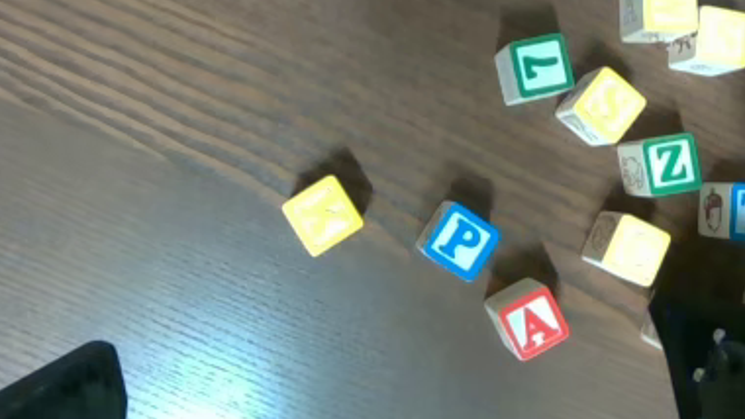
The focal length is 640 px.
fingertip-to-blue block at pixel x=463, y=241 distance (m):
0.230
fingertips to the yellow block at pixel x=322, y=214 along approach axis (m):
0.200
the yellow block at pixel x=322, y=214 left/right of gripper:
left
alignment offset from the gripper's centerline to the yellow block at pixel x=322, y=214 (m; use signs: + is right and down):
[-0.042, 0.093]
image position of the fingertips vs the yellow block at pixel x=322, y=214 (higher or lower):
lower
